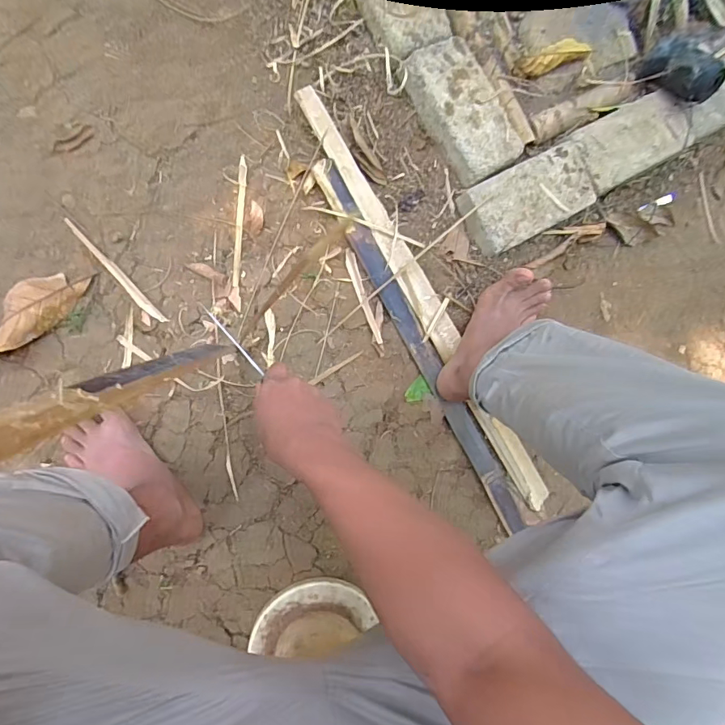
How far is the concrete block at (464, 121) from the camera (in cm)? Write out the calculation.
Endpoints: (425, 46), (494, 174)
Physical size ≈ 22.2 cm
Apparent size = √((494 - 425)² + (174 - 46)²) = 145 px
Focal length ≈ 460 px
Depth = focal length × physical size / apparent size = 460 × 22.2 / 145 = 70.4 cm
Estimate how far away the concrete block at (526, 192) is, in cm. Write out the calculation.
Endpoints: (466, 231), (586, 167)
Physical size ≈ 21.5 cm
Apparent size = √((586 - 466)² + (231 - 167)²) = 136 px
Depth = focal length × physical size / apparent size = 460 × 21.5 / 136 = 72.7 cm
